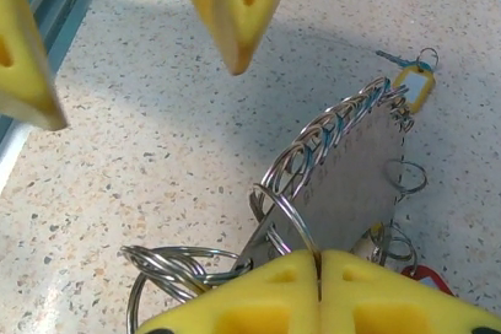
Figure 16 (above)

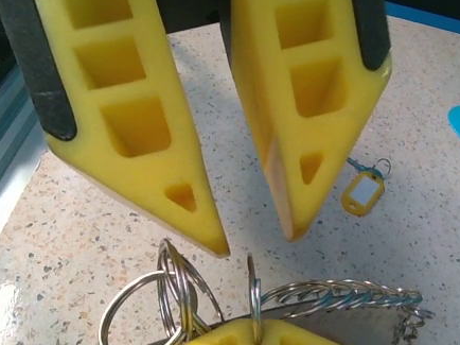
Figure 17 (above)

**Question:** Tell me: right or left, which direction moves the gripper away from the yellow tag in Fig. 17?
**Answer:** Left

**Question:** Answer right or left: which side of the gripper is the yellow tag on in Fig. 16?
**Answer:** Right

